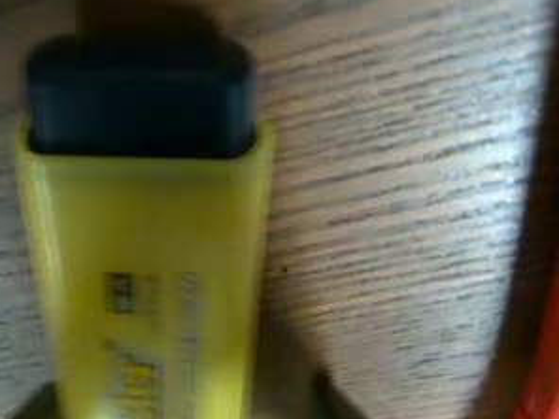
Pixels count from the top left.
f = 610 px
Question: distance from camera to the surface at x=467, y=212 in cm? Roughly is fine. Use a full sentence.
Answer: In camera coordinates, the surface at x=467, y=212 has a depth of 8 centimetres.

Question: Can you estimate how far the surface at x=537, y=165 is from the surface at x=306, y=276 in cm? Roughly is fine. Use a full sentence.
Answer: The estimated distance from the surface at x=537, y=165 to the surface at x=306, y=276 is 3 centimetres.

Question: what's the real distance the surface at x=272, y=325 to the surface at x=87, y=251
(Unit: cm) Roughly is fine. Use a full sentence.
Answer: The real-world distance between the surface at x=272, y=325 and the surface at x=87, y=251 is approximately 4 centimetres.

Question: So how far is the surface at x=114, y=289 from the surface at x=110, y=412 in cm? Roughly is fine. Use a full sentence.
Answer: The actual distance between the surface at x=114, y=289 and the surface at x=110, y=412 is close to 2 centimetres.

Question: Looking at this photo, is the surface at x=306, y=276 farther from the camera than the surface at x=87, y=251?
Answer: Yes

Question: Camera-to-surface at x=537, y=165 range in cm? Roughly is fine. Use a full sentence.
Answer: The image puts the surface at x=537, y=165 at a depth of 8 centimetres.

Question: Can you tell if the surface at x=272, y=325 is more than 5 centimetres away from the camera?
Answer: Yes

